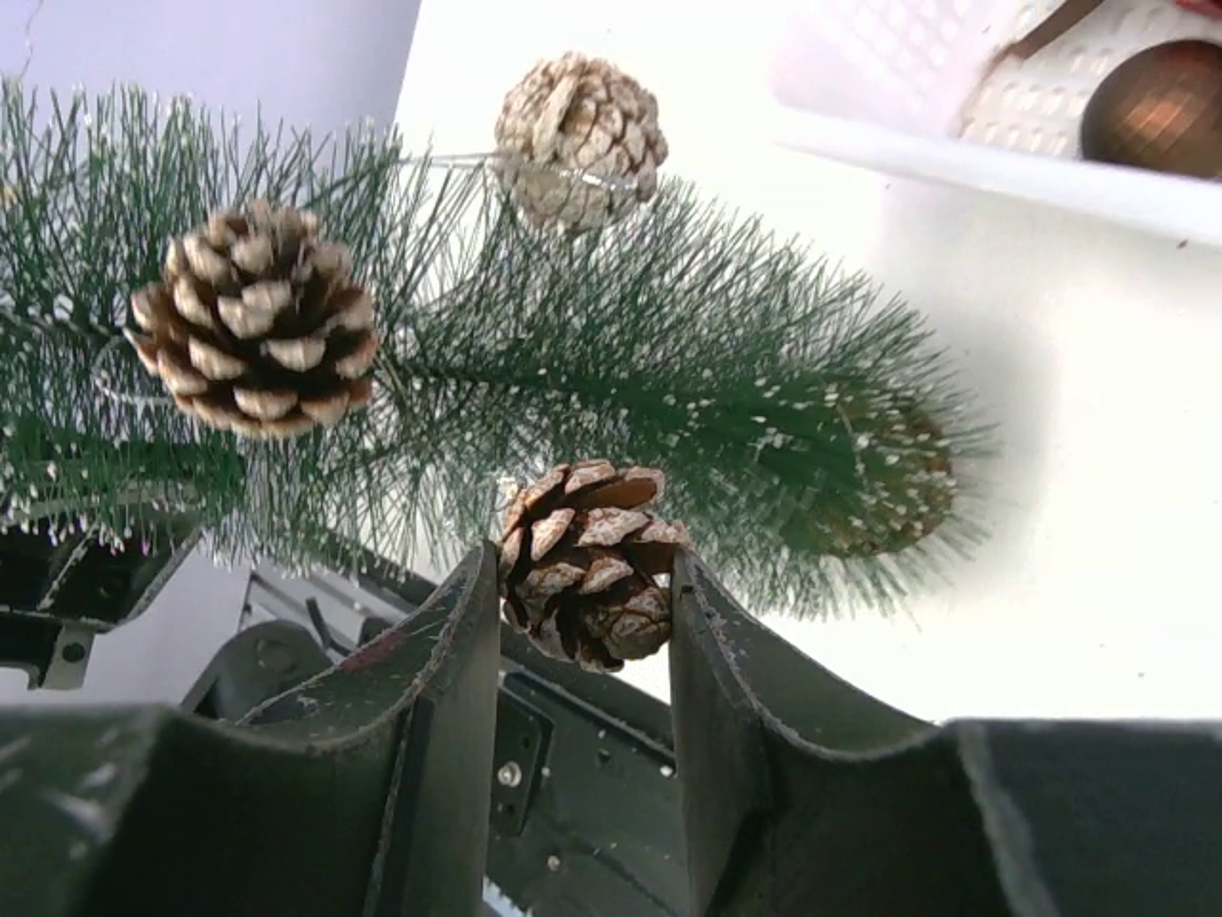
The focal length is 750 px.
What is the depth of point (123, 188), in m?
0.150
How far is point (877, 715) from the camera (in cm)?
7.2
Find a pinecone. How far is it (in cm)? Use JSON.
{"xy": [256, 319], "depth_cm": 11.7}
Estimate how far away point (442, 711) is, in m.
0.073
